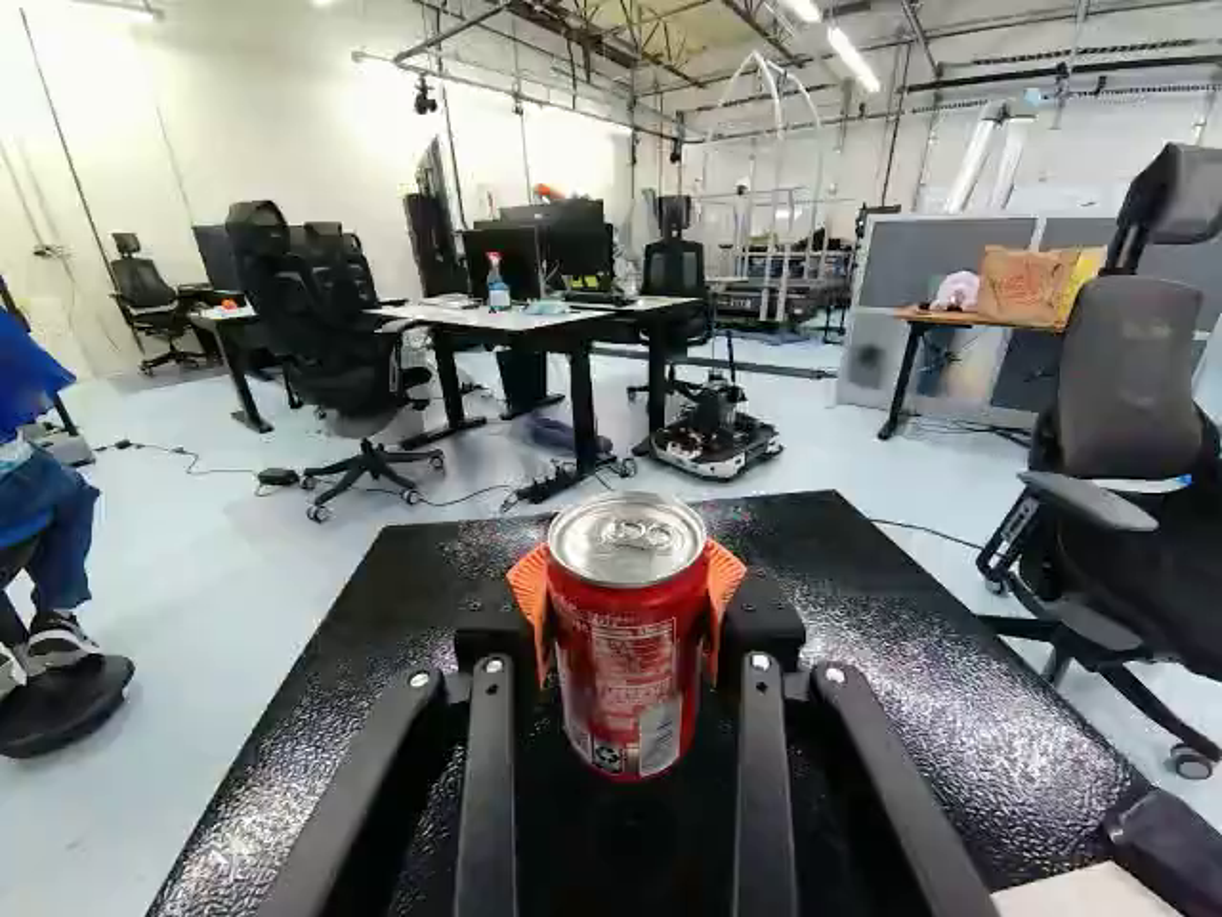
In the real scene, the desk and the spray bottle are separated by 0.44 meters, point to point.
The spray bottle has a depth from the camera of 1.99 meters.
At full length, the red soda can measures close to 0.11 meters.
